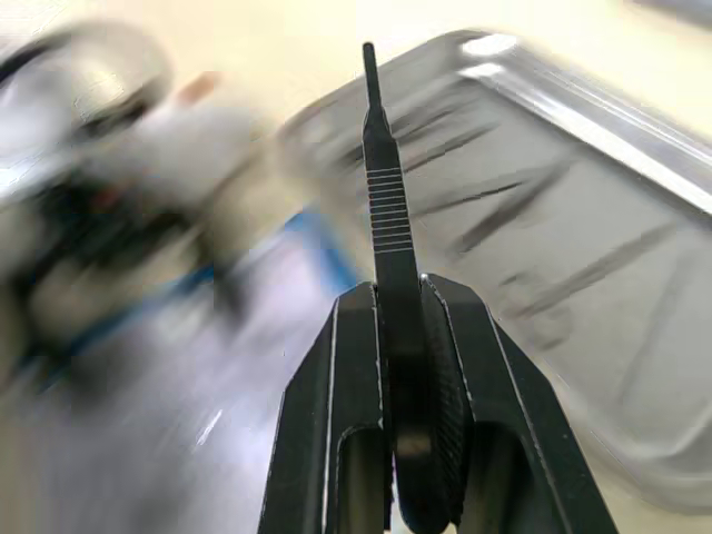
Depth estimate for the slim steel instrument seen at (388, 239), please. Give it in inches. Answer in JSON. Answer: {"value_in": 3.9}
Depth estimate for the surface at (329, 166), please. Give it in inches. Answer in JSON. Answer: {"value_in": 11.3}
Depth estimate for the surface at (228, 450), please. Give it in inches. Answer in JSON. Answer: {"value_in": 7.9}
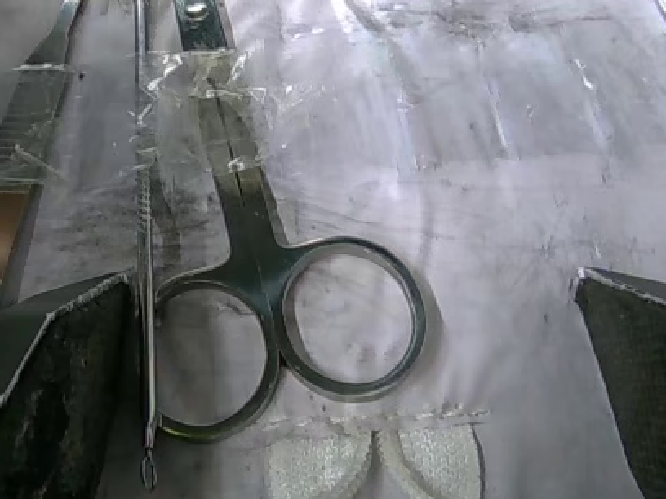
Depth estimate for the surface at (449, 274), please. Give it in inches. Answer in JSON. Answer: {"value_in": 4.1}
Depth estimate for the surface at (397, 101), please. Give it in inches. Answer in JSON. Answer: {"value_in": 4.8}
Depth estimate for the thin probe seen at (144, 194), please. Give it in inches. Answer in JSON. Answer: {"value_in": 4.3}
